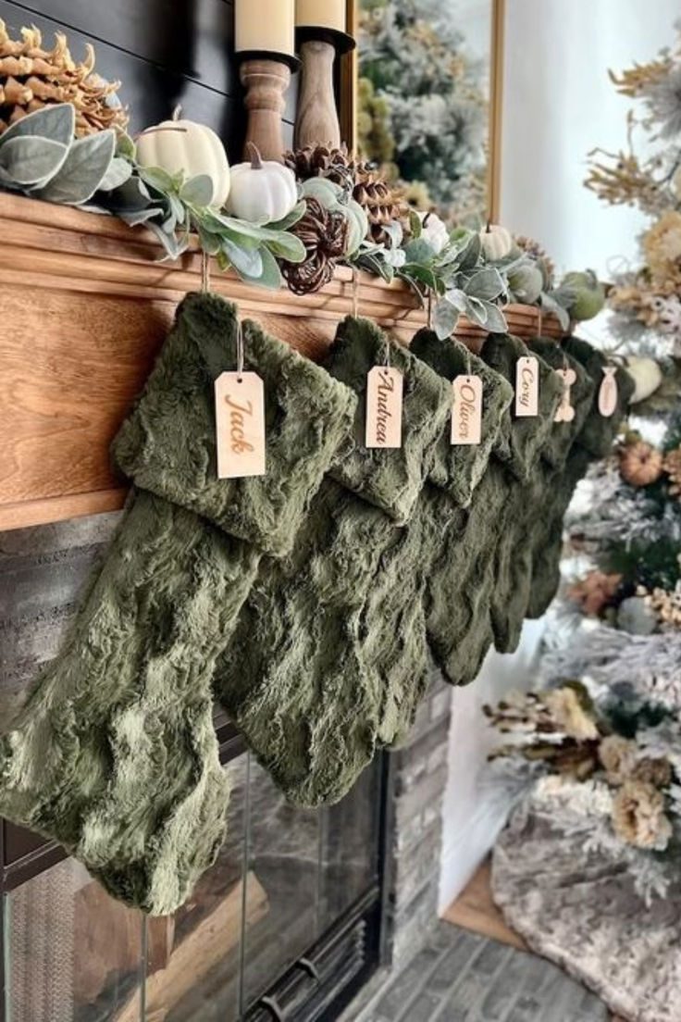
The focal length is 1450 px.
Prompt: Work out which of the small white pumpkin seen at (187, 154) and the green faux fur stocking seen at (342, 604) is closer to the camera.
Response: The small white pumpkin.

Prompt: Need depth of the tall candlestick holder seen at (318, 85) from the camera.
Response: 154 centimetres.

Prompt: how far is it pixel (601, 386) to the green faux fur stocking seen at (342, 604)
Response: 75 centimetres.

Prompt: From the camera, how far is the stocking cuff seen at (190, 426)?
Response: 119 centimetres.

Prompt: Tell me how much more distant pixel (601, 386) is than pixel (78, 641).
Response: 87 centimetres.

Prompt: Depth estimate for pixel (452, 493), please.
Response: 161 centimetres.

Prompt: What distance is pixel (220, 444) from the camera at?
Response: 119 centimetres.

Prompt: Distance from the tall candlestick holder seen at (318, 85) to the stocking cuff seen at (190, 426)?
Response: 53 centimetres.

